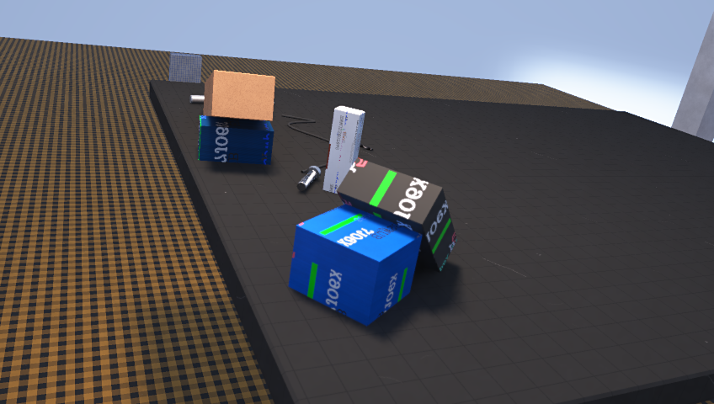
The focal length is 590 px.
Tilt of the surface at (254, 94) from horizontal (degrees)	74
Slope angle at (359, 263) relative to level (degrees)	90
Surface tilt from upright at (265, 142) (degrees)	0
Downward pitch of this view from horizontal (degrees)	22
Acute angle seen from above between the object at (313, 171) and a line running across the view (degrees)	79
